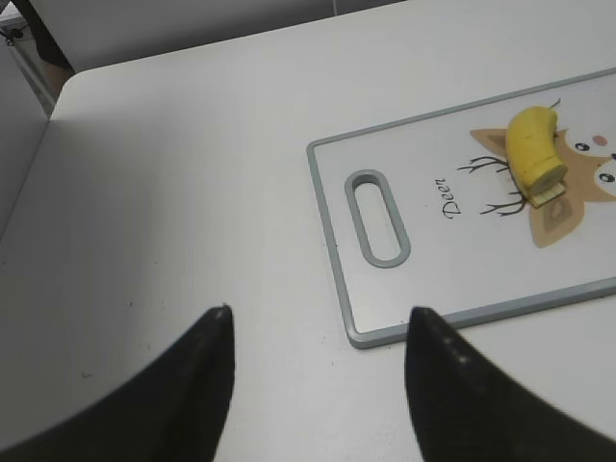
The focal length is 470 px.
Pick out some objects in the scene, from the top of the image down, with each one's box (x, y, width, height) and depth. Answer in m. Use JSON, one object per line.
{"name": "white cutting board", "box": [309, 75, 307, 258], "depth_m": 0.425}
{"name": "yellow toy banana", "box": [506, 107, 61, 100], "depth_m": 0.378}

